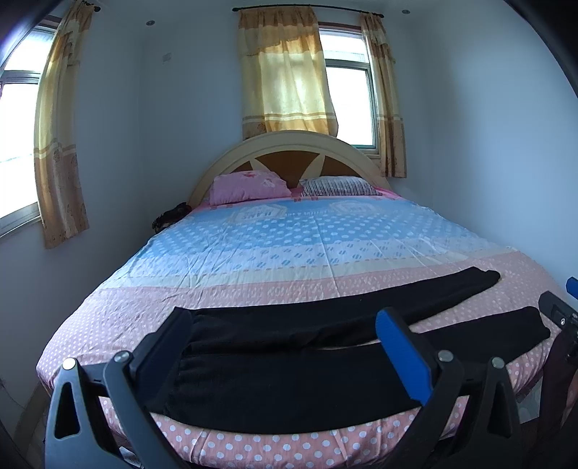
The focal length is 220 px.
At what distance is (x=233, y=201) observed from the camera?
1.541m

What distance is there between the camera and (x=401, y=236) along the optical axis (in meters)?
0.790

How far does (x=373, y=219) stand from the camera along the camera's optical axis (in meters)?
1.010

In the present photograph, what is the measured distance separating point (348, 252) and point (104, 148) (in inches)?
74.98

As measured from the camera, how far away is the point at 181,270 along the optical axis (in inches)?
26.31

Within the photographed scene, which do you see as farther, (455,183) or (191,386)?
(455,183)

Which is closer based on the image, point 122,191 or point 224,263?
point 224,263

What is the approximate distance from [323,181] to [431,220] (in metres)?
0.942

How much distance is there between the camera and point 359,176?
6.249 feet

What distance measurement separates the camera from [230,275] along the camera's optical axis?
0.622m

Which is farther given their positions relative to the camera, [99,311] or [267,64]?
[267,64]

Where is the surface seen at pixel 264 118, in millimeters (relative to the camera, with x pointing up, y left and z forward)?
(1144, 151, 1745)

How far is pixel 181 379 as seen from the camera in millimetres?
282

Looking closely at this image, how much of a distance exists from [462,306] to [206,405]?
0.534m

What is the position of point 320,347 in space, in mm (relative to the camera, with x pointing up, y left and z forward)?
(-170, -65, 343)

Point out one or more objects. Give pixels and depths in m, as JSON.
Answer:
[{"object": "bed", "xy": [289, 245], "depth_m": 0.785}, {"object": "striped pillow", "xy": [340, 186], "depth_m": 1.653}, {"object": "pink pillow", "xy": [249, 188], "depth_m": 1.542}]

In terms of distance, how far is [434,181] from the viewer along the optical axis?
190.4 cm

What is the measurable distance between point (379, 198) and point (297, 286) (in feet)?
3.995
